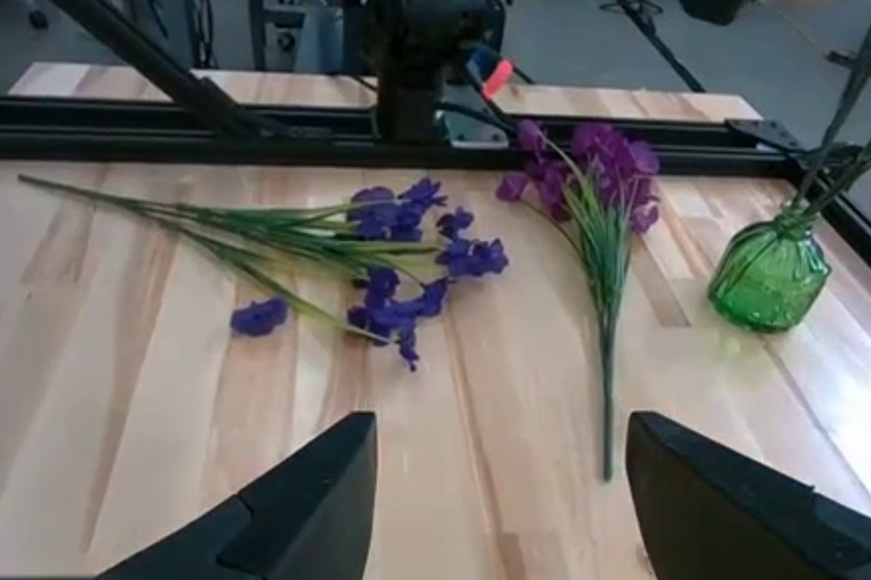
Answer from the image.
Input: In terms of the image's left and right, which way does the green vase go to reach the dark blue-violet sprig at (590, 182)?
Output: left
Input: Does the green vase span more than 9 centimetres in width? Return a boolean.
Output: false
